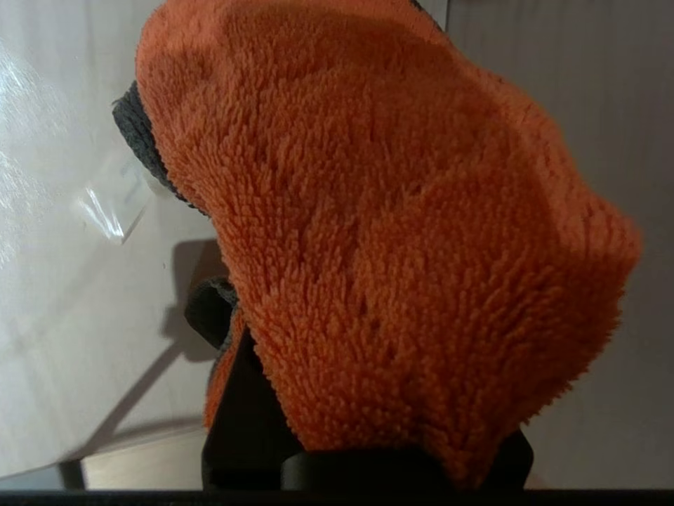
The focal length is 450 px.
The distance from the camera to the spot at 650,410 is 14 cm.
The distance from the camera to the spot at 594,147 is 14 cm.
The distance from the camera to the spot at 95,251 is 17 cm.
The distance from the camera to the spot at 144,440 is 20 cm.
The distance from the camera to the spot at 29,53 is 14 cm.
